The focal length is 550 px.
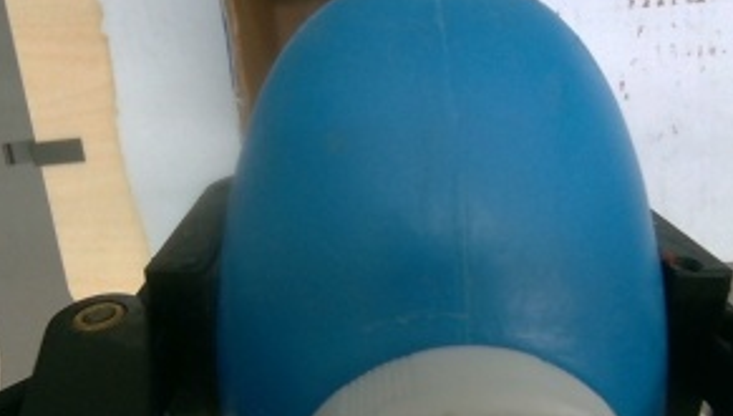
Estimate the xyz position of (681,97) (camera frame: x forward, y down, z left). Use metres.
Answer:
(0.445, -0.091, -0.258)

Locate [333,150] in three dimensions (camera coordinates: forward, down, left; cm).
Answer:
(7.2, -0.8, 0.4)

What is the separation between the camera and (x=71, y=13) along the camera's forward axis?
43.7 centimetres

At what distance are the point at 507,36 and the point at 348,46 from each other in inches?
0.91

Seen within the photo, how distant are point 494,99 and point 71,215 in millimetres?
500

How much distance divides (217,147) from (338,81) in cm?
40.3

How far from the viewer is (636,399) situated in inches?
2.73

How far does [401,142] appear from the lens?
0.231 ft

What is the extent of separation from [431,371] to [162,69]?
1.444 ft

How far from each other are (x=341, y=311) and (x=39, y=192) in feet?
4.130

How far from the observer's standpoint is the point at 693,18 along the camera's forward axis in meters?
0.428

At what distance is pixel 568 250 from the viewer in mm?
68

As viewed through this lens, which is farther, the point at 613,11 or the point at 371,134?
the point at 613,11

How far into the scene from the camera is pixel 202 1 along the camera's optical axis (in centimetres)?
42.6

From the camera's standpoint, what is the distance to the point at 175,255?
7.8cm

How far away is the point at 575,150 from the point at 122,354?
6.2 cm

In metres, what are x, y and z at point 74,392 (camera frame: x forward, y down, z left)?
(0.058, 0.019, 0.031)

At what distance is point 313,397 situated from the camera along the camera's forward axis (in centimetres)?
6.4

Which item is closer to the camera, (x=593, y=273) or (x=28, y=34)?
(x=593, y=273)

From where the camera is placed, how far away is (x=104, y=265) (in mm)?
498

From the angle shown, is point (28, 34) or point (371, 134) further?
point (28, 34)
